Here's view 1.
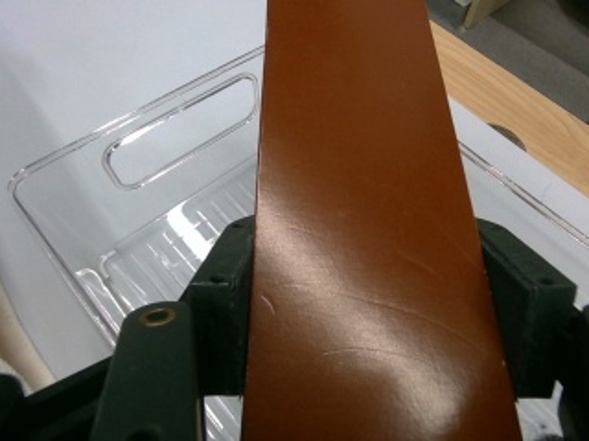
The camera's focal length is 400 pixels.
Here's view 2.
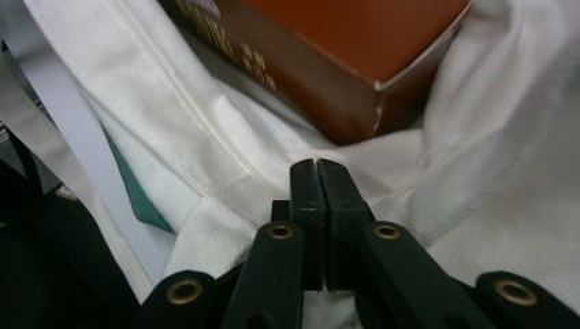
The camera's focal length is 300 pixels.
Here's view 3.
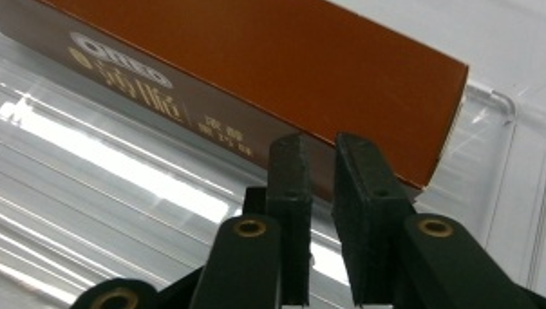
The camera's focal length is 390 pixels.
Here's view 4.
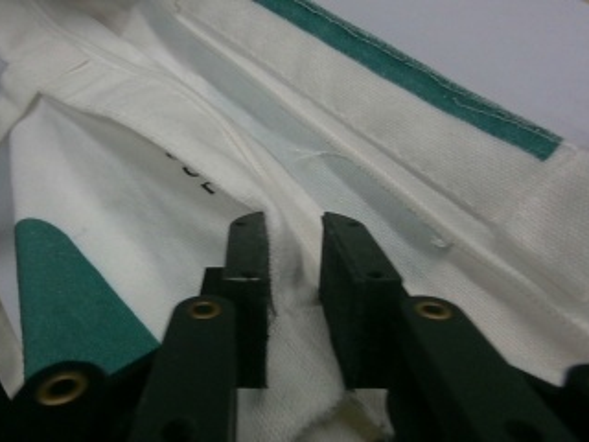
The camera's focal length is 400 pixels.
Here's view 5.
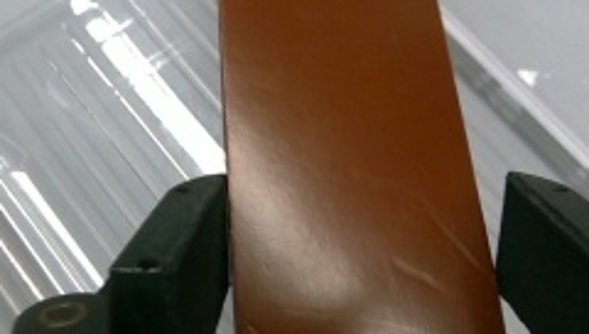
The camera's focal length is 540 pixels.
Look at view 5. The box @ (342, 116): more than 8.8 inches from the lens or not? no
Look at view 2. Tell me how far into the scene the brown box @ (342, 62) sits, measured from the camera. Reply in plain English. Roughly 4.3 inches.
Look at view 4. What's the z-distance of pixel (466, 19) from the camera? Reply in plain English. I'd say 13.8 inches.
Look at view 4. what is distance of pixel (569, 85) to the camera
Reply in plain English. 11.9 inches, roughly.
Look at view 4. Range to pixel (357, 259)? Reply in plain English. Roughly 3.3 inches from the viewpoint.
